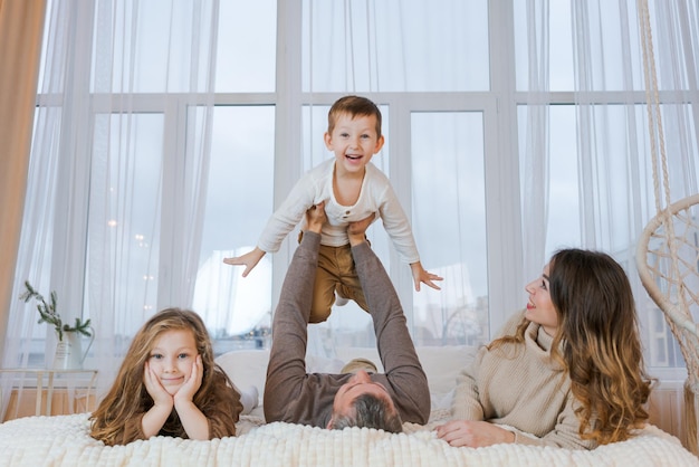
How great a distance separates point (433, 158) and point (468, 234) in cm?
43

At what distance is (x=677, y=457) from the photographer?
116cm

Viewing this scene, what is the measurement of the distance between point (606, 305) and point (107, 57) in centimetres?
301

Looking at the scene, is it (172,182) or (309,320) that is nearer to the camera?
(309,320)

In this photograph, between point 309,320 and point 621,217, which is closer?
point 309,320

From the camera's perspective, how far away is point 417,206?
3.49m

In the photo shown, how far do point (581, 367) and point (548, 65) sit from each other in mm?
2510

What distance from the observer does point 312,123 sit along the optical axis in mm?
3516

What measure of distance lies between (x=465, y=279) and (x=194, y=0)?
2.04 metres

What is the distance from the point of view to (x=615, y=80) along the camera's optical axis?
356cm

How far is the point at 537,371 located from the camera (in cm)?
161

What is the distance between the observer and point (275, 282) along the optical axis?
138 inches

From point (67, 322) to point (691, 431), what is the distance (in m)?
2.82

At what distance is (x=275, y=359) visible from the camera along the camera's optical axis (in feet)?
5.42

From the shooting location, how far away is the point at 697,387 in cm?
204

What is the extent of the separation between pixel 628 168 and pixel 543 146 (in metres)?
0.44

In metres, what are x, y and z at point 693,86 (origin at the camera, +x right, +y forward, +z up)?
(1.75, 3.49, 0.75)

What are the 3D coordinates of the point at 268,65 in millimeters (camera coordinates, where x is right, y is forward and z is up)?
(-448, 3797, 930)

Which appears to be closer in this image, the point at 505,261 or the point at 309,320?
the point at 309,320

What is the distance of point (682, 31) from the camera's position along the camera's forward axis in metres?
3.54

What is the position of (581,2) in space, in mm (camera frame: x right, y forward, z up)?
(1212, 3588, 1206)
